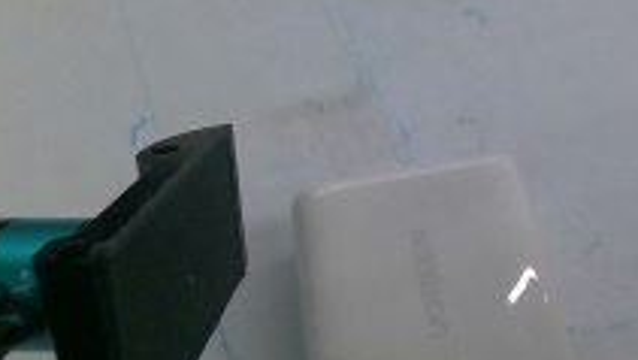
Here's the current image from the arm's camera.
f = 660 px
Input: Check: the white plug-in charger at pixel [433, 301] nearer than 7 centimetres to camera?
Output: No.
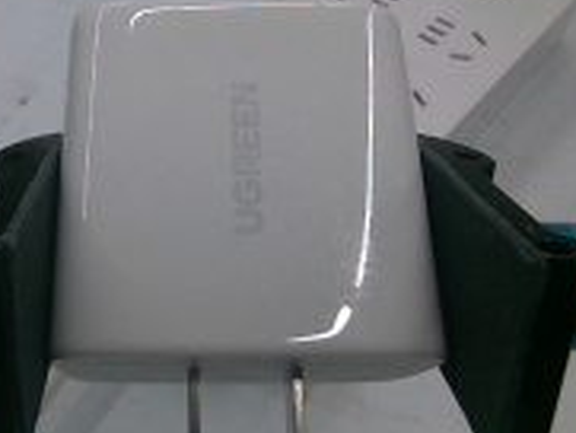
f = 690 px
Input: Check: pixel [27, 367] nearer than 10 centimetres to camera?
Output: Yes.
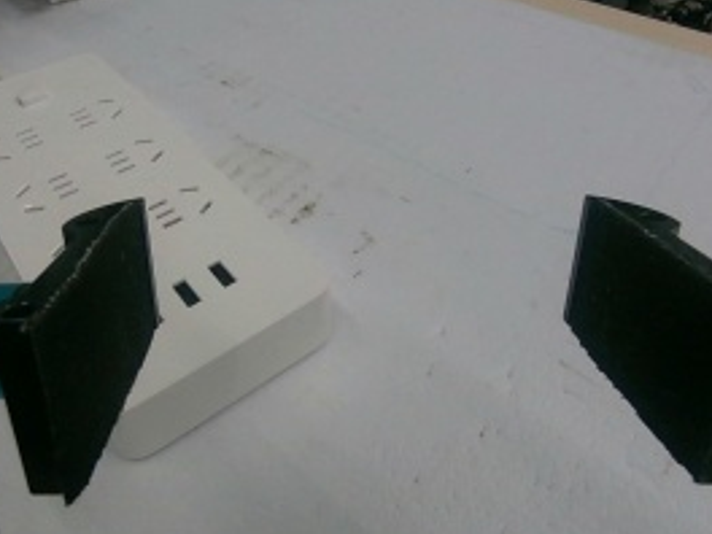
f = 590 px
Input: Check: pixel [190, 484] nearer than 10 centimetres to camera?
Output: No.
